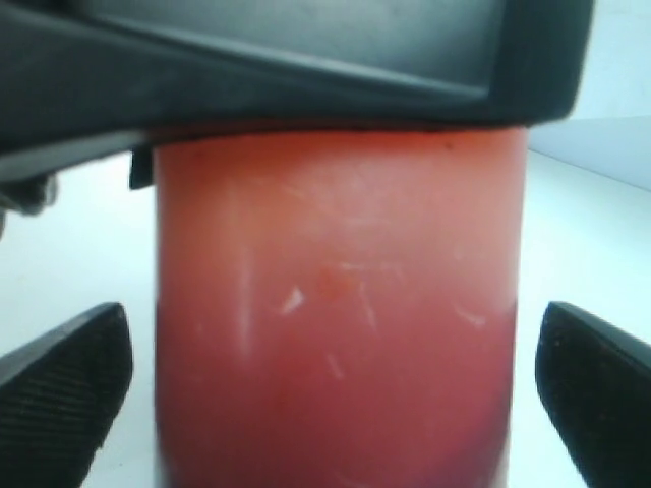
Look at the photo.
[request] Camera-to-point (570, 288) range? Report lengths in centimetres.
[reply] 40
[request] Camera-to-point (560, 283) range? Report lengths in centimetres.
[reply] 40
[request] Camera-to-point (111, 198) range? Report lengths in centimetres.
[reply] 63
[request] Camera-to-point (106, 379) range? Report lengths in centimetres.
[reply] 11
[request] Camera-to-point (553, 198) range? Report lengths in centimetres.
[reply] 51
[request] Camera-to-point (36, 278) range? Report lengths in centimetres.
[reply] 51
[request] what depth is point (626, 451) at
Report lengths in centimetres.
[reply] 9
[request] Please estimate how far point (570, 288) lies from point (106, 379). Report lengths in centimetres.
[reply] 38
